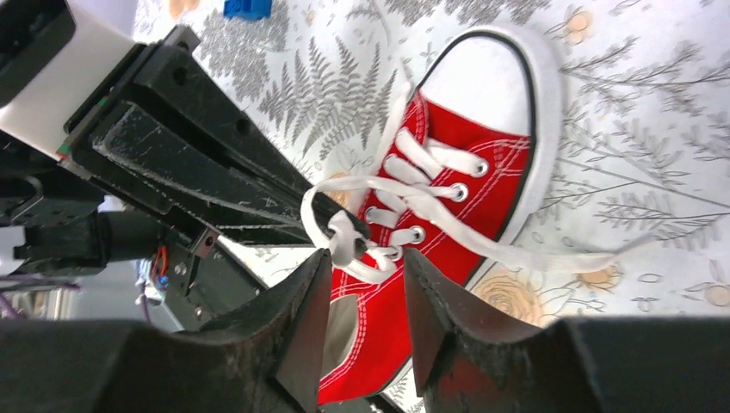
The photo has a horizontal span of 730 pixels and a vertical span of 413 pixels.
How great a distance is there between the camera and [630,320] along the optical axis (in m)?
0.034

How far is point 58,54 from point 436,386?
179 mm

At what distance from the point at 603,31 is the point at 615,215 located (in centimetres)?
9.6

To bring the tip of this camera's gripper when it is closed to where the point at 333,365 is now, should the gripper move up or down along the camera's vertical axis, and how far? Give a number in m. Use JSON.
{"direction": "down", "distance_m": 0.074}

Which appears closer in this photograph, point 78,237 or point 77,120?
point 77,120

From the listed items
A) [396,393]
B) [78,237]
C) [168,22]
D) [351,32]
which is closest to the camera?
[396,393]

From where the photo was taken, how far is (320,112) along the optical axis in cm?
31.3

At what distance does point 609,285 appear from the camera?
0.191m

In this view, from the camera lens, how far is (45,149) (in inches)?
5.85

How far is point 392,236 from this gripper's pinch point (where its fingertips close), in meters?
0.058

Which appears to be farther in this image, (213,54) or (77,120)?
(213,54)

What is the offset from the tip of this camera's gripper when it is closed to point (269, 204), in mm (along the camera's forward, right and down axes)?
(25, -45, -21)

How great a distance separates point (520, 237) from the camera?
0.218 metres

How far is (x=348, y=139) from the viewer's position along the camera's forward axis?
295mm

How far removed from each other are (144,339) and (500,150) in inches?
6.97

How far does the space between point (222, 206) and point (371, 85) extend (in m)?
0.149

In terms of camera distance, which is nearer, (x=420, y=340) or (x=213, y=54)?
(x=420, y=340)

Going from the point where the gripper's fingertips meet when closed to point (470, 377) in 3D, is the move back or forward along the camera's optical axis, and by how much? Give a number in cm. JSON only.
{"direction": "back", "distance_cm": 9.3}

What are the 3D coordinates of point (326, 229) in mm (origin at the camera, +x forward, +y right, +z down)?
(179, -20, 9)

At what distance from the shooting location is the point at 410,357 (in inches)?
9.20

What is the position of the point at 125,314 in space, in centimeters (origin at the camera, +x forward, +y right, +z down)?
(55.9, -36.9, 15.7)

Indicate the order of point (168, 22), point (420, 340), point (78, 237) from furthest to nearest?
point (168, 22), point (78, 237), point (420, 340)

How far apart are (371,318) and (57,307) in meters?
0.886

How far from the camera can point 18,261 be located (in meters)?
0.337

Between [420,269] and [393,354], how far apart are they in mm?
133

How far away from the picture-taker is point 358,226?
0.188 metres

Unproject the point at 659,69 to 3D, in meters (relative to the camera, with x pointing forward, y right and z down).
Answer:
(0.177, 0.141, -0.068)
